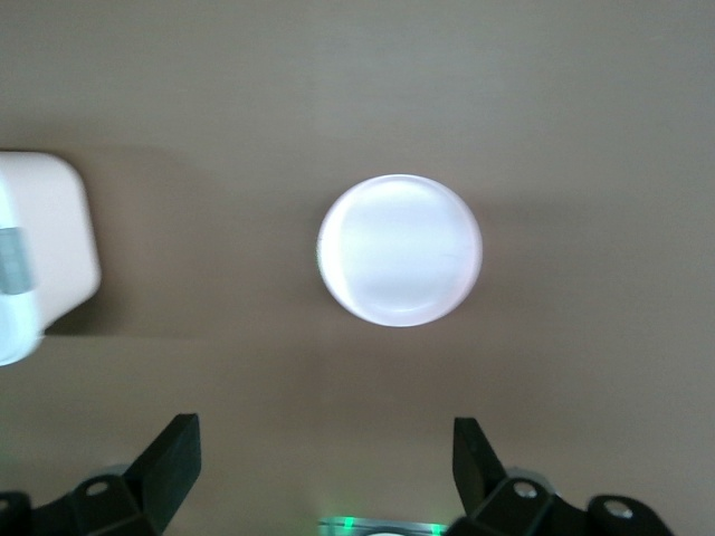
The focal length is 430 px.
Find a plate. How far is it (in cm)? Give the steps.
Location: (401, 250)
Opposite edges: (316, 250), (482, 250)
Apparent size = 482 - 316 = 166 px
Real size ≈ 19.3 cm
Depth = focal length * real size / apparent size = 430 * 19.3 / 166 = 50.0 cm
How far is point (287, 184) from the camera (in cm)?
51.6
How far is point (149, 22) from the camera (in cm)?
47.8
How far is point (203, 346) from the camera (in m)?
0.59
